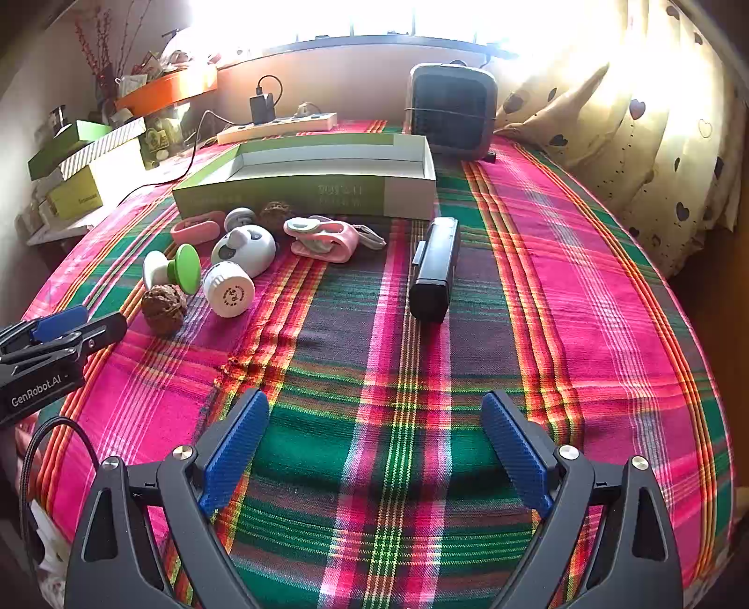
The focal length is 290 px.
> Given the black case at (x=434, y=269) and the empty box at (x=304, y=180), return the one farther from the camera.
The empty box is further.
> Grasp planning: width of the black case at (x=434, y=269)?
I'd estimate 2 centimeters.
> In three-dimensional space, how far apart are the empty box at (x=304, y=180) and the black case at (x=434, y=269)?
Best guess: 13 centimeters.
